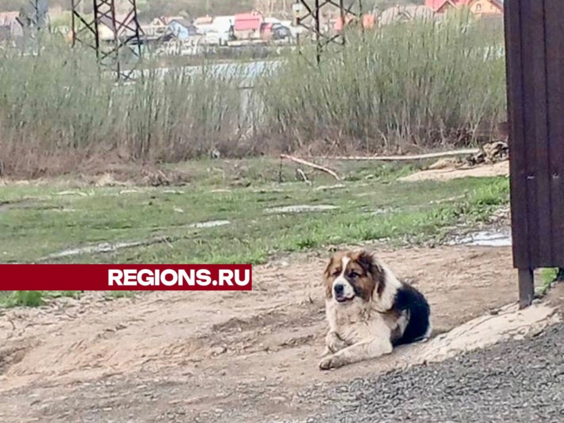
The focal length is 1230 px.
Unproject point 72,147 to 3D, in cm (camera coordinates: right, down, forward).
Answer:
(-394, -120, 2316)

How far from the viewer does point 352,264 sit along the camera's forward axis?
771 centimetres

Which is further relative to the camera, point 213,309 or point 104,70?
point 104,70

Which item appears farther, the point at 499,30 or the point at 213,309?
the point at 499,30

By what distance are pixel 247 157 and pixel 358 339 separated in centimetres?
1757

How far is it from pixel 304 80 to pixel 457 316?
57.9 ft

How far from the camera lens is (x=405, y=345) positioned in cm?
773

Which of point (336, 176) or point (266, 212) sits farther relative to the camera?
point (336, 176)

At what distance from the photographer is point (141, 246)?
13477 millimetres

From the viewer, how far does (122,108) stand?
2409 centimetres

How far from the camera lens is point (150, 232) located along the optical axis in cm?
1467

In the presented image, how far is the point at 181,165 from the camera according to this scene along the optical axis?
23734 millimetres

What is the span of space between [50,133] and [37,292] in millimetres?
12820

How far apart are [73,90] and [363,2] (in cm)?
746

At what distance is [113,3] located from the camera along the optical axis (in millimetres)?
27797

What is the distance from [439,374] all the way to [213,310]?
3282mm

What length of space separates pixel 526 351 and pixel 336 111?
18.9 metres

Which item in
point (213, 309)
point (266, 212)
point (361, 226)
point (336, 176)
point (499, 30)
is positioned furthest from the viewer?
point (499, 30)

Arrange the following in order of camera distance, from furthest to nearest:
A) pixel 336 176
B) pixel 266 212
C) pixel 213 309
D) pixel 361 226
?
pixel 336 176 > pixel 266 212 > pixel 361 226 > pixel 213 309

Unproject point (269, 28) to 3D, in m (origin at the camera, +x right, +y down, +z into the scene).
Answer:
(-0.38, -5.29, 35.59)

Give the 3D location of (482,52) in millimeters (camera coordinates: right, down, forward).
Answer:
(4142, -3278, 25344)

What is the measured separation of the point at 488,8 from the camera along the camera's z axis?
92.5 feet

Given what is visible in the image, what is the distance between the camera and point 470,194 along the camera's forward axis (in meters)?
16.6
